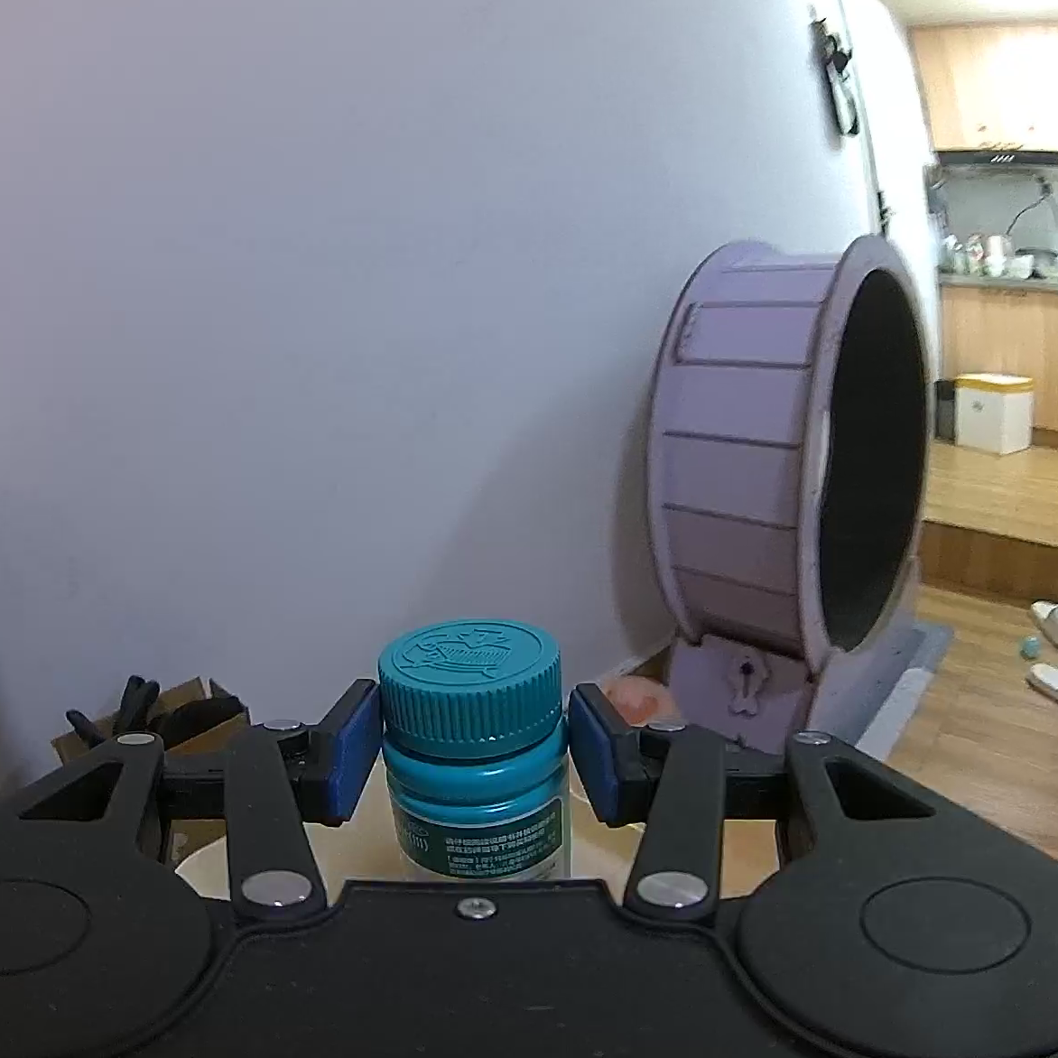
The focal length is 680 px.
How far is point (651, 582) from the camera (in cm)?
128.8
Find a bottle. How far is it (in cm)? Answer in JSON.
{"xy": [475, 735], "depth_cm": 12.2}
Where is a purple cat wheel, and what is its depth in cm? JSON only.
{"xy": [791, 385], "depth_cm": 84.0}
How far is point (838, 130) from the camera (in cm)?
160.1
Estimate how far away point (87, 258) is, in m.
0.58
